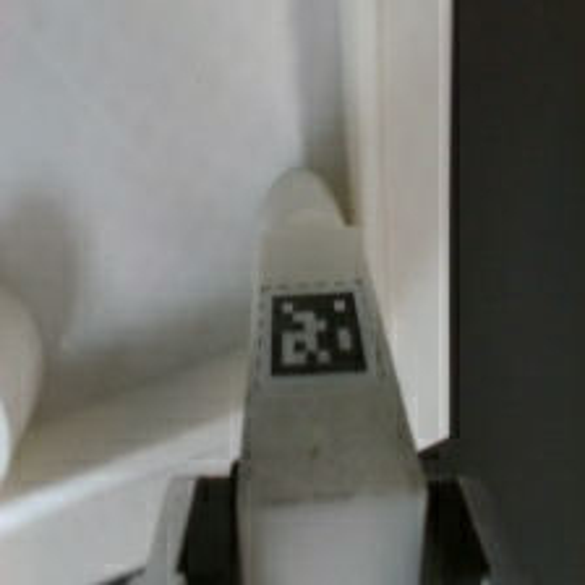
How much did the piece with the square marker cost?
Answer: I can't tell its price from a photo.
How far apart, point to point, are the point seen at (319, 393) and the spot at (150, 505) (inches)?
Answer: 3.8 in.
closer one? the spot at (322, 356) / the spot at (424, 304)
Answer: The spot at (322, 356).
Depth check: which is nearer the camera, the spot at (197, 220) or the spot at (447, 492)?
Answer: The spot at (447, 492).
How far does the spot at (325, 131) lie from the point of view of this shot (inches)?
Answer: 5.8 in.
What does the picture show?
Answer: A blurry close-up shows a pale, tapered piece with a black-and-white square marker on it, above a whitish surface with a raised pale edge and a dark area to the right.
